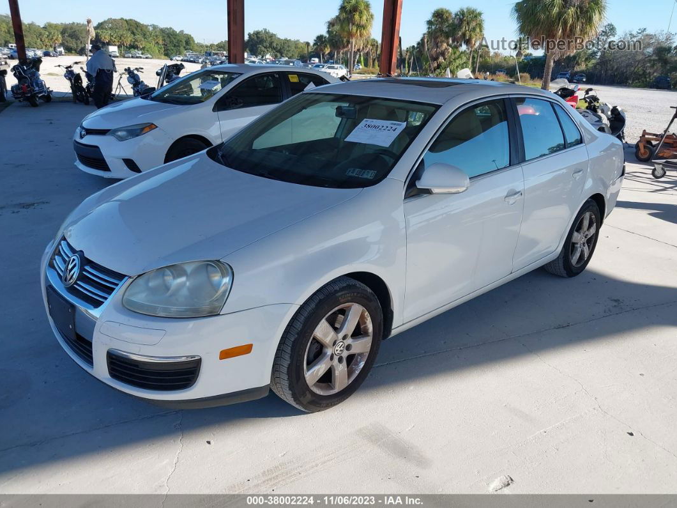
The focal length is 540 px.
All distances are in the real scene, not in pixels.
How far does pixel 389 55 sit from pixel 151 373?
13.2 meters

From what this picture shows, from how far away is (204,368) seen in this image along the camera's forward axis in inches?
87.2

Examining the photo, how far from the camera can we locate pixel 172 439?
250 cm

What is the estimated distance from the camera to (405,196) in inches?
108

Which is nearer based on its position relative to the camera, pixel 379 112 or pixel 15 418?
pixel 15 418

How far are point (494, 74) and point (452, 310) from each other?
55.2 m

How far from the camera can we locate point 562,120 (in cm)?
398

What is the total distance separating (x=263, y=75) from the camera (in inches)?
269

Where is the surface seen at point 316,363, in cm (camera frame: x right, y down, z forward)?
(-10, 52, 256)

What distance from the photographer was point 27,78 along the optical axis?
545 inches

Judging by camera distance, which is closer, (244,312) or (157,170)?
(244,312)

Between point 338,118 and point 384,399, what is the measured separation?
1755 millimetres

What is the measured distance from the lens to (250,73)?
672 centimetres

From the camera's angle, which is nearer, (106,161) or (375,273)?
(375,273)

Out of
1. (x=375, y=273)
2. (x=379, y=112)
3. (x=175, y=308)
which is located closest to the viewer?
(x=175, y=308)

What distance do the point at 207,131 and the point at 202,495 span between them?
4883 millimetres

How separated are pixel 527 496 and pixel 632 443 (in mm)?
728

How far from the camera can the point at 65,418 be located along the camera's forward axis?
8.50ft

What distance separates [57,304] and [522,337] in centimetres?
274

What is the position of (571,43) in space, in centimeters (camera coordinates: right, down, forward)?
(888, -802, 2058)

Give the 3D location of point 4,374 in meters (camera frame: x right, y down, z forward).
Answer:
(-1.79, 0.64, 2.89)

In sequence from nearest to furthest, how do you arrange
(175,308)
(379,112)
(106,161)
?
(175,308) → (379,112) → (106,161)

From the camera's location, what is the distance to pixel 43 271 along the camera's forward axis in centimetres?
279
